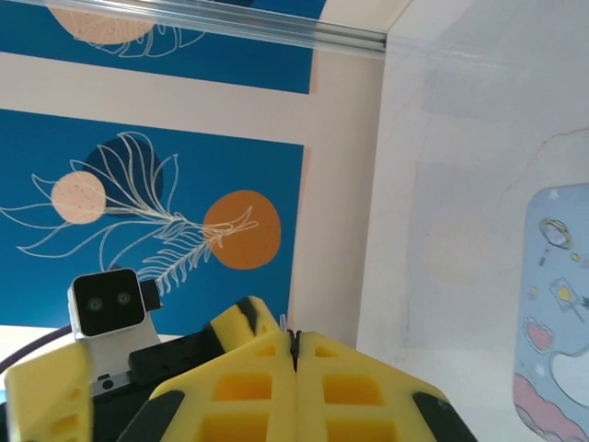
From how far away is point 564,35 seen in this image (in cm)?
28.3

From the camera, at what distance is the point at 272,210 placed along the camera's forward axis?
2.459 ft

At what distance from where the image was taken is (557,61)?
0.286 meters

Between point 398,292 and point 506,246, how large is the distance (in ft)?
0.765

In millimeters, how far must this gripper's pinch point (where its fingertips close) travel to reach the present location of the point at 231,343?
143

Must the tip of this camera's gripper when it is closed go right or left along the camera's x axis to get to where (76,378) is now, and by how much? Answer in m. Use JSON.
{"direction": "left", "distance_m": 0.088}

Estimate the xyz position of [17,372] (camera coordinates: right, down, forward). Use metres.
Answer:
(-0.114, 0.063, 0.149)

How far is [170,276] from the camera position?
728 mm

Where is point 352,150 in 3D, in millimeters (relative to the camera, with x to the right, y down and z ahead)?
(128, -149, 767)

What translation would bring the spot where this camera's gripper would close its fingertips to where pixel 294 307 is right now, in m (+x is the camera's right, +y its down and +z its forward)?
(0.003, 0.146, 0.661)

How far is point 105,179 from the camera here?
71.1 centimetres

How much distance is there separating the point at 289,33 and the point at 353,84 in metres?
0.169

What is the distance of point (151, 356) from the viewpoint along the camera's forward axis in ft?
0.749

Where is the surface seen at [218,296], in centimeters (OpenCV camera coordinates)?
(-15.1, 15.3, 73.9)

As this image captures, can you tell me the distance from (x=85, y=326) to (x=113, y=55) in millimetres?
663

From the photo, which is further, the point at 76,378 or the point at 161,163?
the point at 161,163

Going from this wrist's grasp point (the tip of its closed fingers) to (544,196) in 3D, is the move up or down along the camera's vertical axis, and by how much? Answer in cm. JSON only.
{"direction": "up", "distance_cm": 4.7}

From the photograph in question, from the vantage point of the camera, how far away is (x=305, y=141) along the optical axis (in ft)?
2.484

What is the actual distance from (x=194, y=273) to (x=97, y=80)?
427 millimetres

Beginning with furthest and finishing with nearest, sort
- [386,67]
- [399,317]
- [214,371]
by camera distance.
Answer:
[386,67] → [399,317] → [214,371]

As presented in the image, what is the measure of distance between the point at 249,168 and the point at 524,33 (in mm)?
518

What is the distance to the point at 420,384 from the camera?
0.067 meters

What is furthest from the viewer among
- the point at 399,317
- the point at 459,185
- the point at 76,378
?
the point at 399,317

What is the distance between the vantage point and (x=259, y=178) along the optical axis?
74.7 cm

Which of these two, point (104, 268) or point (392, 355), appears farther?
point (104, 268)

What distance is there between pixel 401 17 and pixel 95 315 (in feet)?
2.151

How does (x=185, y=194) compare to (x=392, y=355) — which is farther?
(x=185, y=194)
